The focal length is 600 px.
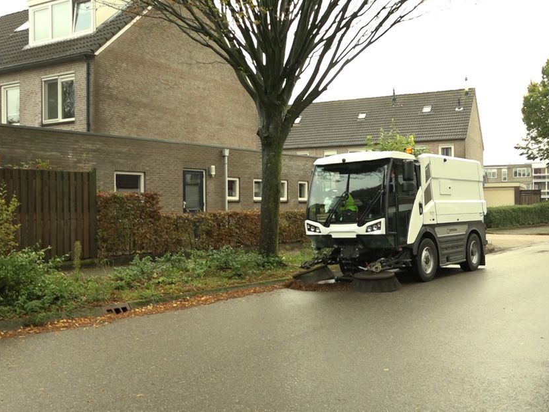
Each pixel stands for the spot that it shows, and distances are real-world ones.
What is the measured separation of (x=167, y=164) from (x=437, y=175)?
31.4 feet

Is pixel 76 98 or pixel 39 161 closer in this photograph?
pixel 39 161

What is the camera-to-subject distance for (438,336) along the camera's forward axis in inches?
283

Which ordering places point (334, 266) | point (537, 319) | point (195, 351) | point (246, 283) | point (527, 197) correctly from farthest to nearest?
point (527, 197) > point (334, 266) > point (246, 283) > point (537, 319) > point (195, 351)

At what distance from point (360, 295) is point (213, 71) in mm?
18728

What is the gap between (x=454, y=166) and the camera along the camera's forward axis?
1338cm

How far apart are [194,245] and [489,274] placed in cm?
702

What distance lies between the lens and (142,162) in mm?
18461

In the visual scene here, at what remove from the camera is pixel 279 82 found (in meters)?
13.0

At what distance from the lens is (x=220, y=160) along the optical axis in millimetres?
21409

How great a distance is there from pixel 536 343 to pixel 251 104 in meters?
23.7

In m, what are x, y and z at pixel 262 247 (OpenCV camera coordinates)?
(-0.26, 0.91, 13.19)

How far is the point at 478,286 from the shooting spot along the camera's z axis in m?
11.5

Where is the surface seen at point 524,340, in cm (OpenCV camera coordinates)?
(293, 157, 704)

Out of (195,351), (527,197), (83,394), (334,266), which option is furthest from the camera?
(527,197)

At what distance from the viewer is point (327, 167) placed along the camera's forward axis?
39.7 ft

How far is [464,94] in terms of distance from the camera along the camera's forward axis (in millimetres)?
46770

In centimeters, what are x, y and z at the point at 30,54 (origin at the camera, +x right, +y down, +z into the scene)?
(-962, -595, 2389)

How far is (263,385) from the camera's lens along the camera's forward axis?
522 centimetres

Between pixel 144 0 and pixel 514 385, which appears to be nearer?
pixel 514 385

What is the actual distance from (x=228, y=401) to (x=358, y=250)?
273 inches

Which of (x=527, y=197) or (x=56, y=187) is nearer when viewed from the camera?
(x=56, y=187)

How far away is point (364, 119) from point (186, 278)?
131ft
